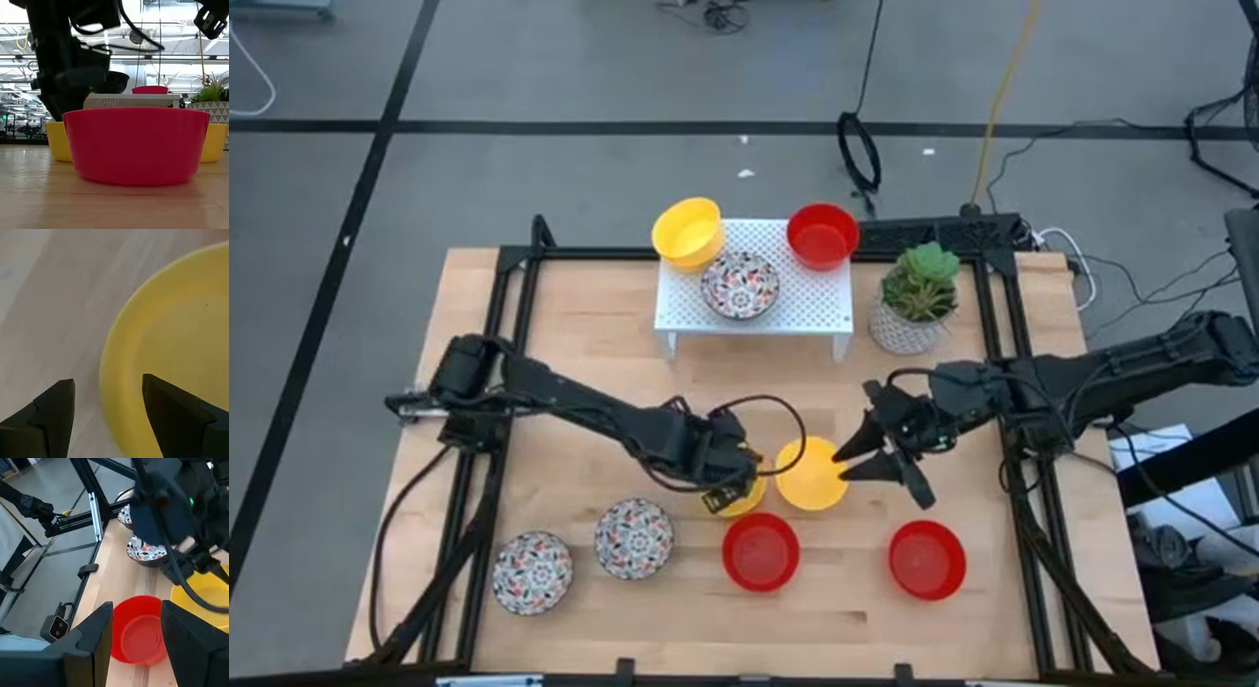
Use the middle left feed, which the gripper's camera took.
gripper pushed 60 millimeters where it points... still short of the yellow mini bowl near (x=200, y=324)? no
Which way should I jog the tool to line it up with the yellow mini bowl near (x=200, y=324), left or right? The yellow mini bowl near (x=200, y=324)? right.
